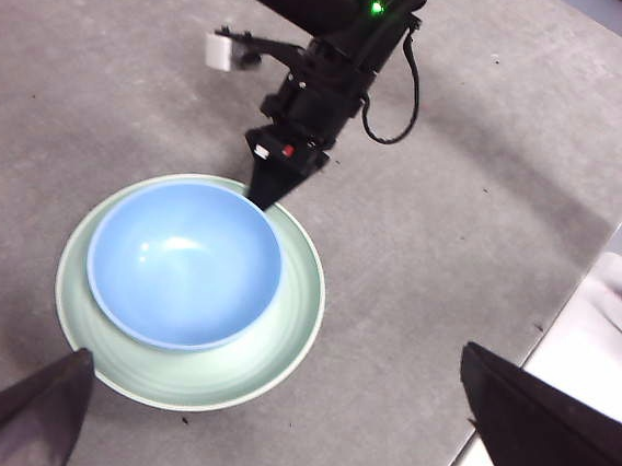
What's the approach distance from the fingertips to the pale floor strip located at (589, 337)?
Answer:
roughly 28.9 centimeters
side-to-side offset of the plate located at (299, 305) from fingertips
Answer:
right: 1.4 centimeters
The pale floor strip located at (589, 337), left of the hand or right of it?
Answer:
right
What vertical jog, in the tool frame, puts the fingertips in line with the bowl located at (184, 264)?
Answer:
down: 9.4 centimeters
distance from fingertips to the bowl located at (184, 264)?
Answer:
roughly 30.6 centimeters
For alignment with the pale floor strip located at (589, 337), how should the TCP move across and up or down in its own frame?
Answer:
right: 28.0 centimeters, then down: 17.1 centimeters
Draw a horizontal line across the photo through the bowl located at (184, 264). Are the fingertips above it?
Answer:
no
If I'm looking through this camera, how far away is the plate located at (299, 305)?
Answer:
roughly 39.2 centimeters
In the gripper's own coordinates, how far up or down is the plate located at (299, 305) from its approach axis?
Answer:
down: 11.5 centimeters
